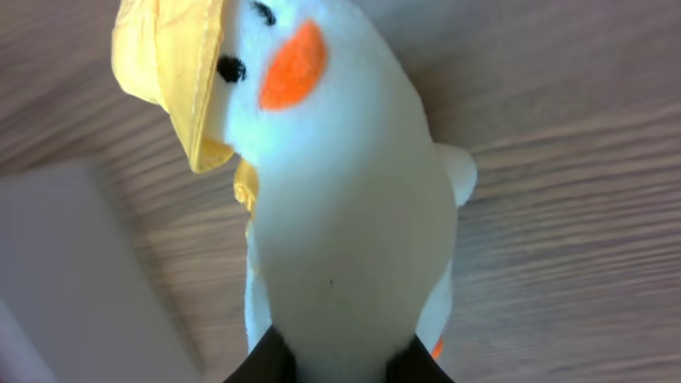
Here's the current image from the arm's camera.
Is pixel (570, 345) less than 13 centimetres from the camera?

no

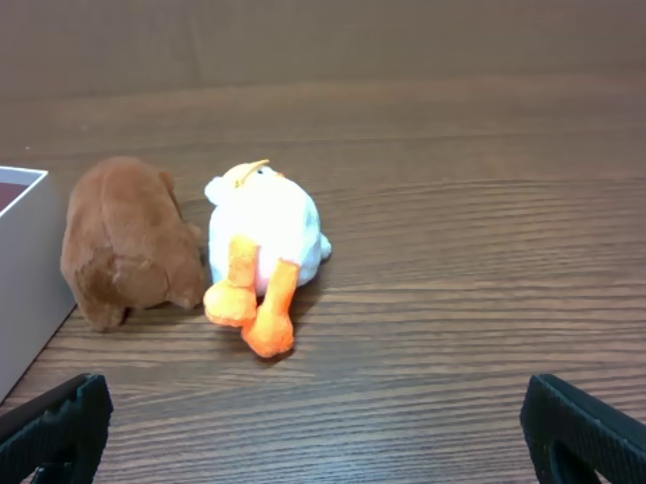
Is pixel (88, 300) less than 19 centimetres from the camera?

no

